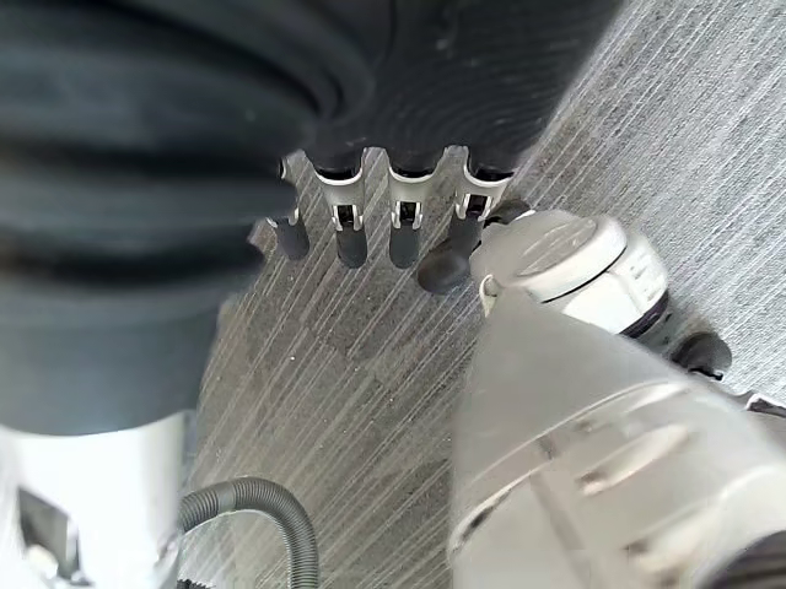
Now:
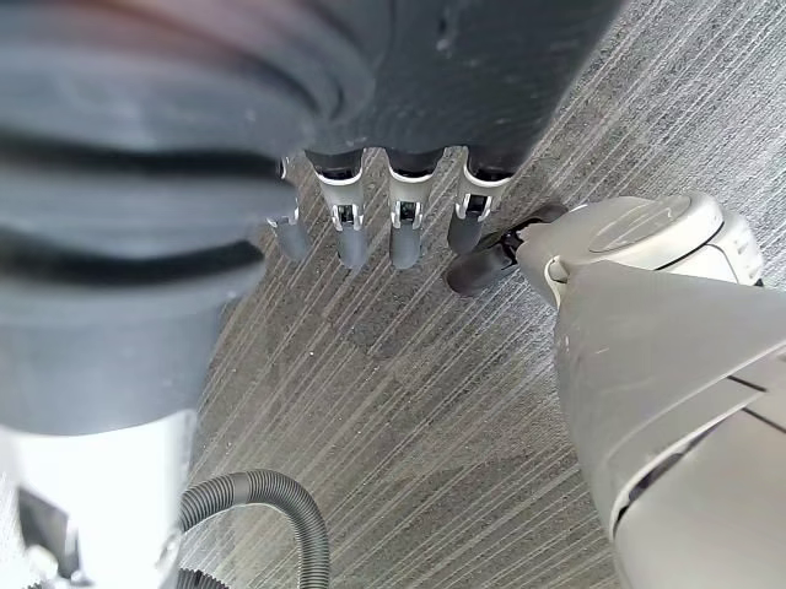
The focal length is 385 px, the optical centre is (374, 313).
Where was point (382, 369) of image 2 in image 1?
[363, 370]
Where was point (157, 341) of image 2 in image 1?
on the gripper
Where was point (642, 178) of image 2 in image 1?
[598, 172]
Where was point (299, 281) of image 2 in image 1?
[274, 289]
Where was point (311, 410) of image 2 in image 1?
[296, 413]
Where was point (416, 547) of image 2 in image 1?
[409, 538]
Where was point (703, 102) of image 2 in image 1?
[651, 94]
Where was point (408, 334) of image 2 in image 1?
[385, 334]
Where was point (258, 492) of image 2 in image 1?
[244, 500]
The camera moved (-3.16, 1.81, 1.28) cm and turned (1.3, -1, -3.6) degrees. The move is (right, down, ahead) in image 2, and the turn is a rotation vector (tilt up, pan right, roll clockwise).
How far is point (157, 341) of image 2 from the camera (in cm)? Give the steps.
Match in image 1: it moves with the camera, so can't triangulate
Depth ~ 5.9 cm
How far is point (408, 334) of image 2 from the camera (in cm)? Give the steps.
Match in image 1: (385, 334)
Lens distortion: small
Without the rotation = (385, 334) rotated by (-1.3, 1, 3.6) degrees = (390, 344)
Parallax in x = 390 - 408 = -18 px
Pixels from centre = 390 - 374 = 16 px
Depth = (focal length * move right - pixels from centre * move ahead) / parallax = (385 * (-3.16) - 16 * 1.28) / (-18) = (-1216.6 - 20.48) / (-18) = -1237.08 / (-18) = 68.7 cm
